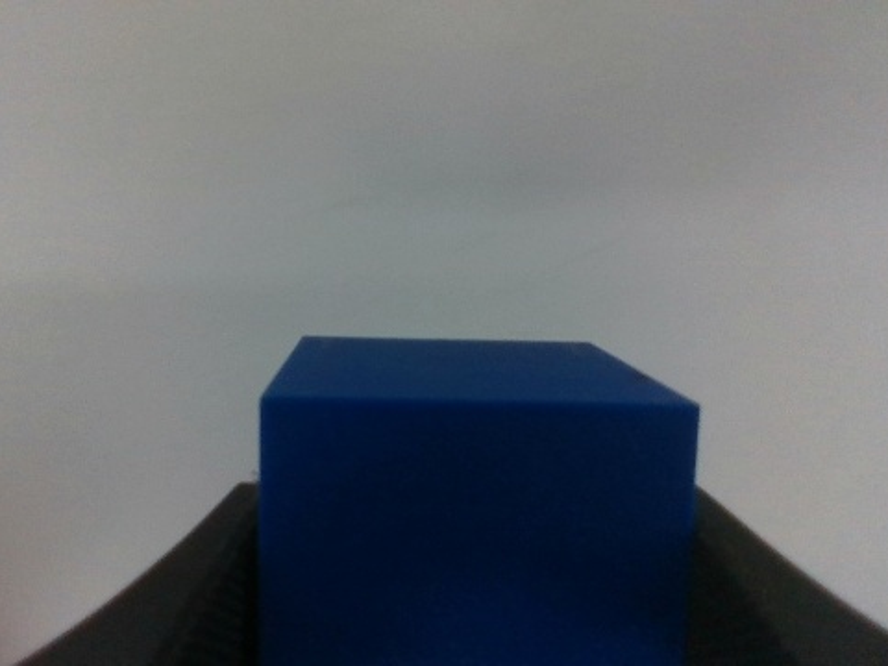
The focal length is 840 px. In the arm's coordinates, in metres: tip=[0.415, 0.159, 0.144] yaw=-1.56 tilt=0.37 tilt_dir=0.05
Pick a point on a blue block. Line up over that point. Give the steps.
Blue block: pixel (478, 502)
Going straight down, the gripper lands at: (459, 554)
Gap right in the image ≈ 0.002 m
Gap up in the image ≈ 0.007 m
Image right, in the arm's axes = (cos(yaw), sin(yaw)) = (cos(-1.56), sin(-1.56)) = (0.011, -1.000)
Image up, in the arm's axes = (-sin(yaw), cos(yaw)) = (1.000, 0.011)
Move = gap right × image right + gap up × image up = 0.002 × (0.011, -1.000) + 0.007 × (1.000, 0.011) = (0.007, -0.002) m
Target = tip + move = (0.415, 0.159) + (0.007, -0.002) = (0.422, 0.157) m
Length of the move = √(0.007² + (-0.002)²) = 0.007 m
Lined up to begin with (within 0.02 m)? 0.007 < 0.02, so yes
